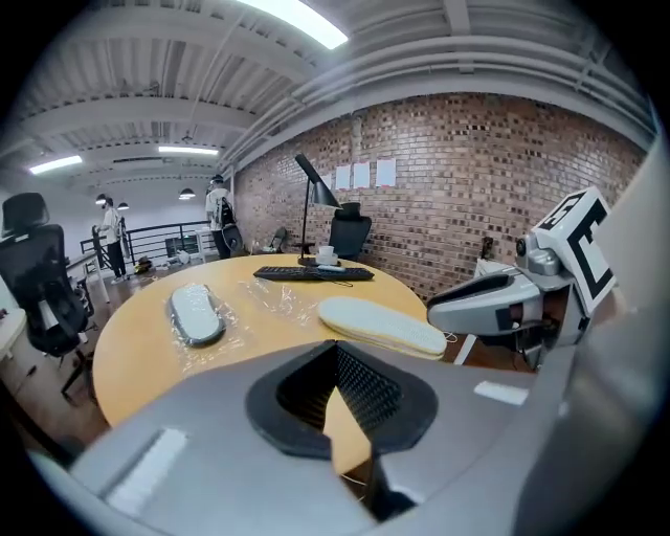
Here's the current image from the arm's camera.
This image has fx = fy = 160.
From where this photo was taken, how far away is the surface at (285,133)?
Approx. 233.7 centimetres.
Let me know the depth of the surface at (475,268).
Approx. 117.3 centimetres.
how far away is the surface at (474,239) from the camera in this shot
Approx. 113.9 centimetres.
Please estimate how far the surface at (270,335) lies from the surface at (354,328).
Approx. 16.7 centimetres.
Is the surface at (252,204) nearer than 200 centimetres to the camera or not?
Nope.
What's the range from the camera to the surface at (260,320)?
Approx. 32.7 centimetres.
